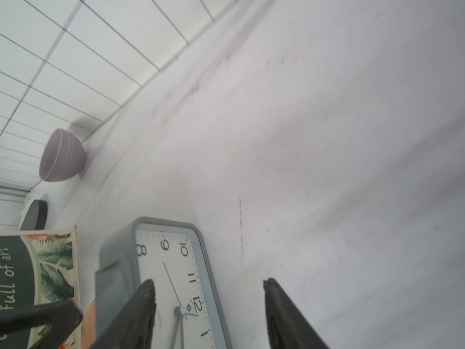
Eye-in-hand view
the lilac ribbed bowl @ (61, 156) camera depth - 0.406 meters
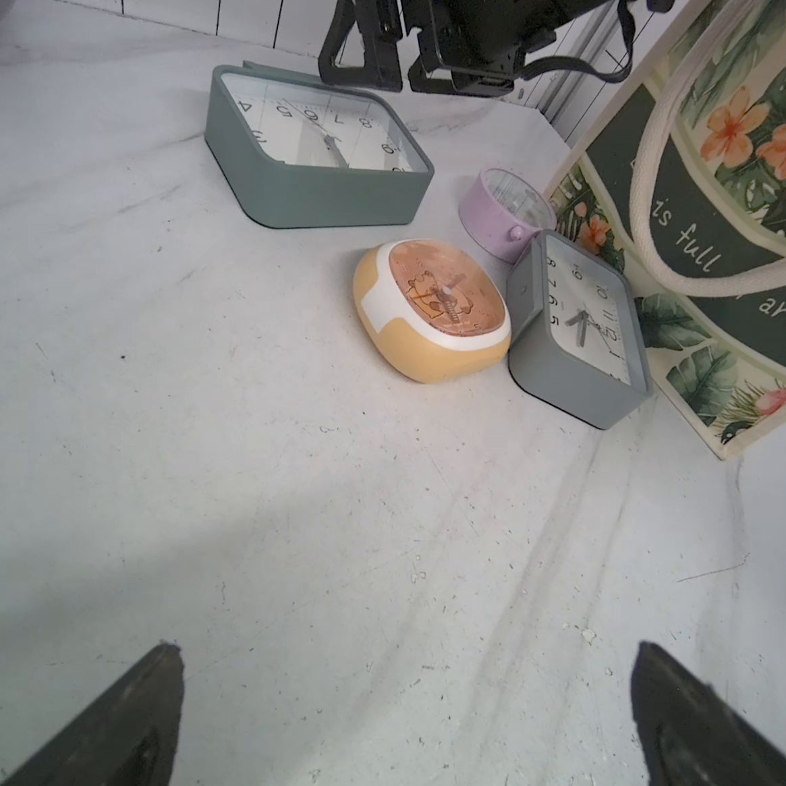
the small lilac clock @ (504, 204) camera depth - 0.405 meters
